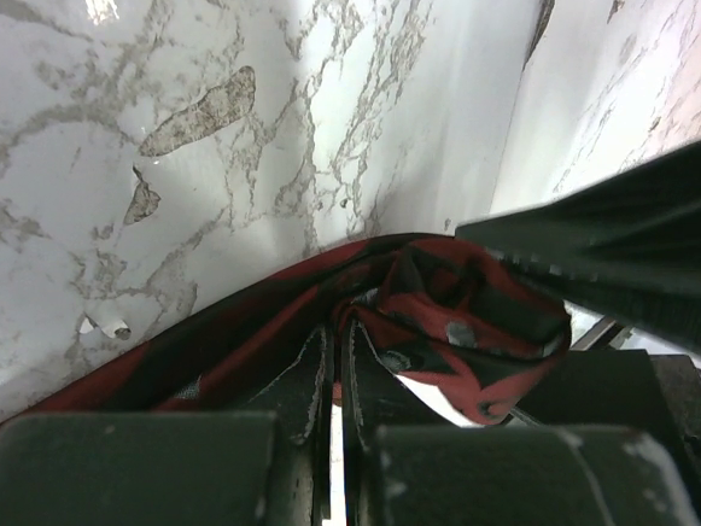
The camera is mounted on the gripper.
**Question:** How far away does the point at (x=196, y=82) sit from the point where this was shot? Report lengths in mm.
**Answer:** The point at (x=196, y=82) appears at a camera distance of 88 millimeters.

**Question:** Is the separation between the point at (x=211, y=321) and the camera under 50 millimeters?
**Answer:** no

**Question:** I'd like to know which is nearer the camera: the point at (x=366, y=126) or the point at (x=413, y=408).
**Answer:** From the camera's viewpoint, the closer of the point at (x=366, y=126) and the point at (x=413, y=408) is the point at (x=413, y=408).

**Question:** Compared with the point at (x=204, y=294), is the point at (x=79, y=46) farther from the camera?
**Answer:** no

**Question:** What's the distance to the point at (x=185, y=34) from the camera position? Report lengths in mm.
**Answer:** Measured from the camera, the point at (x=185, y=34) is 82 millimeters away.

